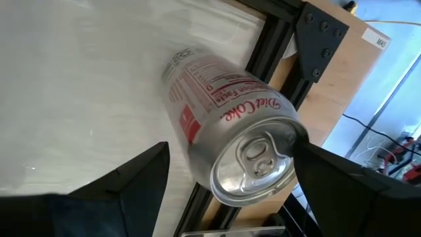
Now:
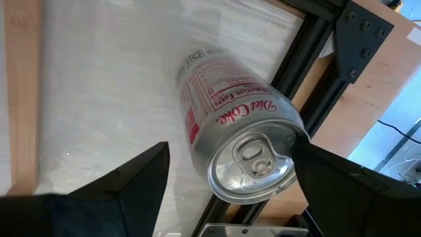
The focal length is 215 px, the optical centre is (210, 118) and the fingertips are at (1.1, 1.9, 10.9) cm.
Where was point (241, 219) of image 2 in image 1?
[219, 224]
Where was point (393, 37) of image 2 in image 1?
[349, 38]
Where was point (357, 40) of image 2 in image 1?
[317, 41]
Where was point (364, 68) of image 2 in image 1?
[325, 67]
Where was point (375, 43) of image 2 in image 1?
[333, 44]
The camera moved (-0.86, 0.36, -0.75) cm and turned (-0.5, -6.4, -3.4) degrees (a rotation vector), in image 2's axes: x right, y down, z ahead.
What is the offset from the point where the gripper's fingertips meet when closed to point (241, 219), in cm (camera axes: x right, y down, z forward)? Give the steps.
Match in image 1: (219, 224)
Lens distortion: small
With the camera's turn undone = (219, 224) rotated by (0.5, 6.4, 3.4) degrees = (237, 224)
Shift in y = 224 - 219 = 5 px, too small to triangulate
Depth by eye ≈ 31.8 cm
Right of the camera ≈ 4.6 cm
Down from the camera ≈ 15.1 cm
Offset = (right, down, depth) - fingertips = (4.6, 15.1, 31.8) - (1.1, 1.9, 10.9) = (3.5, 13.2, 20.9) cm
Between the fingers? no
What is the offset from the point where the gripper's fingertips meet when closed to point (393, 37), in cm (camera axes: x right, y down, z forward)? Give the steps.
Match in image 1: (349, 38)
Lens distortion: small
With the camera's turn undone = (349, 38) rotated by (0.5, 6.4, 3.4) degrees = (392, 39)
Shift in y = 39 - 37 = 2 px, too small to triangulate
Depth by eye ≈ 23.4 cm
Right of the camera ≈ 20.2 cm
Down from the camera ≈ -8.9 cm
Offset = (right, down, depth) - fingertips = (20.2, -8.9, 23.4) - (1.1, 1.9, 10.9) = (19.1, -10.8, 12.5) cm
Between the fingers? no
